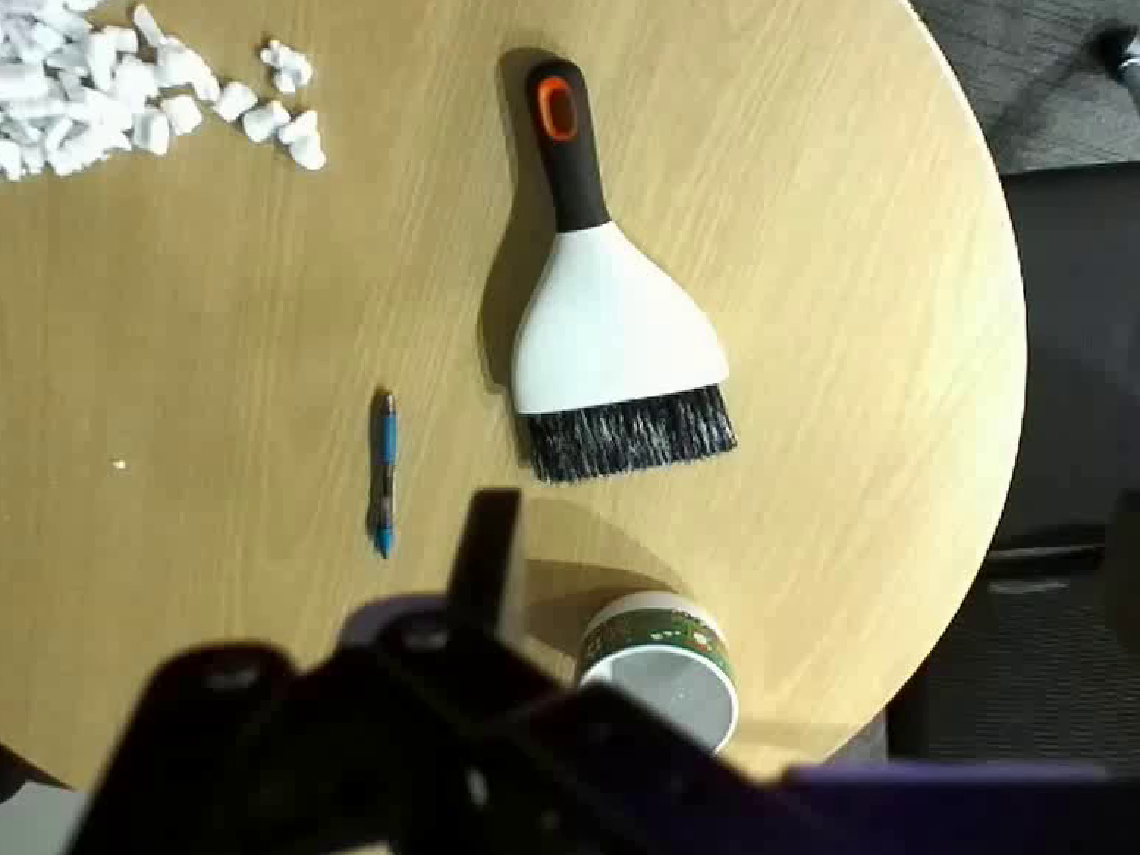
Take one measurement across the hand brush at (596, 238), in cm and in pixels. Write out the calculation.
Real size ~ 29.2 cm
Endpoints: (566, 61), (635, 469)
Size in the image = sqrt((635 - 566)**2 + (469 - 61)**2) = 414 px
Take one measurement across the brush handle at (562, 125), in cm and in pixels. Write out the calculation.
Real size ~ 10.5 cm
Endpoints: (550, 62), (583, 229)
Size in the image = sqrt((583 - 550)**2 + (229 - 62)**2) = 170 px
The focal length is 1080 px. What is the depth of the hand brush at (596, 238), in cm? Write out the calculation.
Distance from the camera = focal length * real size / size in the image = 1080 * 29.2 / 414 = 76.2 cm
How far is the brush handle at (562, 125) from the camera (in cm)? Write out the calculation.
Distance from the camera = focal length * real size / size in the image = 1080 * 10.5 / 170 = 66.7 cm
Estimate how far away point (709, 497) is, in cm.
80.8
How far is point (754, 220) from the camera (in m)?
0.71
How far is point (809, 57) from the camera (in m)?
0.66
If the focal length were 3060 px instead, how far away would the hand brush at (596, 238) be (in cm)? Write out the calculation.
Distance from the camera = focal length * real size / size in the image = 3060 * 29.2 / 414 = 215.8 cm
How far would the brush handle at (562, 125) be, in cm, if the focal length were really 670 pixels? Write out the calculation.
Distance from the camera = focal length * real size / size in the image = 670 * 10.5 / 170 = 41.4 cm
